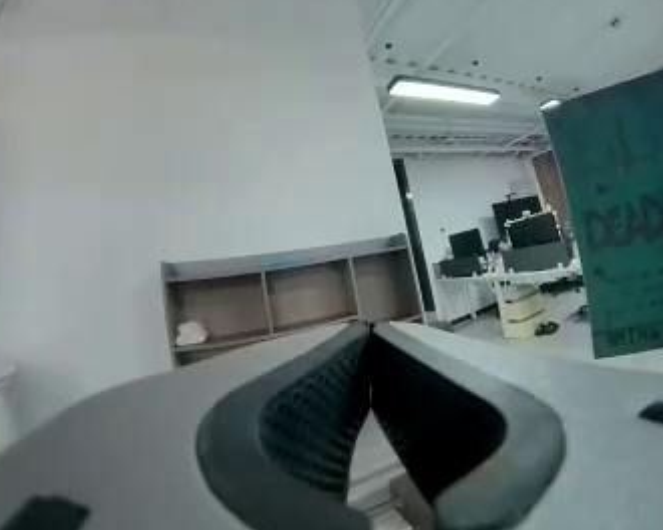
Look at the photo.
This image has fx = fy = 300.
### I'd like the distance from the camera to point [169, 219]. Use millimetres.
1032

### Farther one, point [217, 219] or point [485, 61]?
point [485, 61]

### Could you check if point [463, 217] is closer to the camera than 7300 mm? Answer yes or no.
yes

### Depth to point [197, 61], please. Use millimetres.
1064

